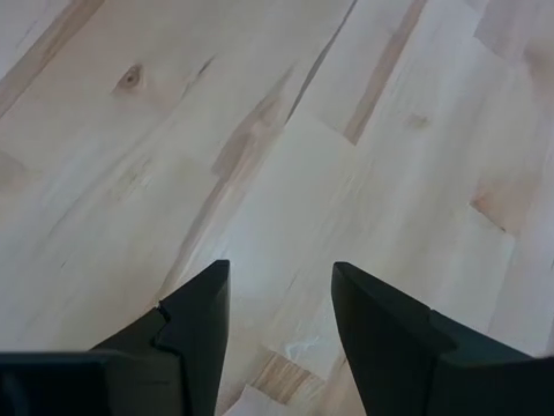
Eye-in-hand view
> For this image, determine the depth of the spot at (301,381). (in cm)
The camera is separated from the spot at (301,381) by 20 centimeters.
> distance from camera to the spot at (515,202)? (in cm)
The spot at (515,202) appears at a camera distance of 28 centimeters.
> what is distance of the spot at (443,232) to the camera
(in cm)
The camera sees the spot at (443,232) at a depth of 25 centimeters.
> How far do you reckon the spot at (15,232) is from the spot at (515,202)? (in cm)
Measured point to point, the spot at (15,232) and the spot at (515,202) are 31 centimeters apart.
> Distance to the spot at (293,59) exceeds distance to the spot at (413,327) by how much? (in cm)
The spot at (293,59) sits deeper in the scene than the spot at (413,327), by 17 centimeters.
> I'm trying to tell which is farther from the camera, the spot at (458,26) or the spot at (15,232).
Between the spot at (458,26) and the spot at (15,232), the greater distance from the camera belongs to the spot at (458,26).
